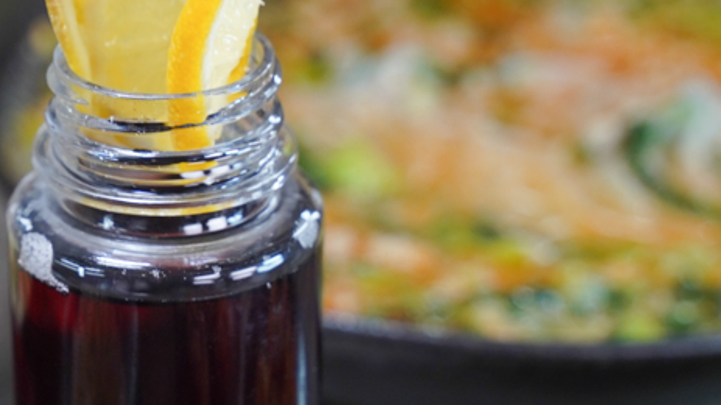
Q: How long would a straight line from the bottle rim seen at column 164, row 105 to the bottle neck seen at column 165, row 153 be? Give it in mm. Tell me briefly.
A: ~9 millimeters
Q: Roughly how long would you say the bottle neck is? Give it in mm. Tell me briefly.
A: Somewhere around 49 millimeters.
